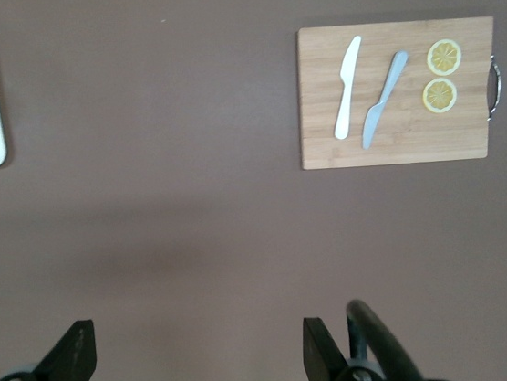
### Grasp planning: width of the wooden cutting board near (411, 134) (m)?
0.322

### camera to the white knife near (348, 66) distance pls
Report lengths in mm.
595

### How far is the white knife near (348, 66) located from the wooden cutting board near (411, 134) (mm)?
163

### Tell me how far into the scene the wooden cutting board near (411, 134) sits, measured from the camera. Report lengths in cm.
61.3

